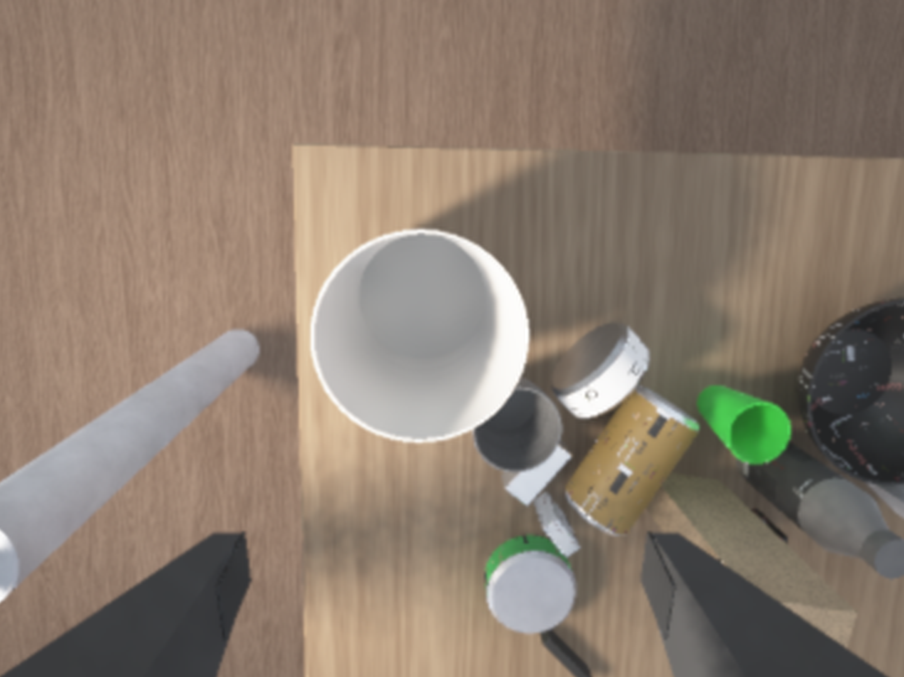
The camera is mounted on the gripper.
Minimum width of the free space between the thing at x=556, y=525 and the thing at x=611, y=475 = 1.6cm
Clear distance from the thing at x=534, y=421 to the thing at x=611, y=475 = 5.1cm
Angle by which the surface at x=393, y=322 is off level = 0 degrees
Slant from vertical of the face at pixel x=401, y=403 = 3 degrees
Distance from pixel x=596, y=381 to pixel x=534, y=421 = 9.5cm
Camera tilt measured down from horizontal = 76 degrees
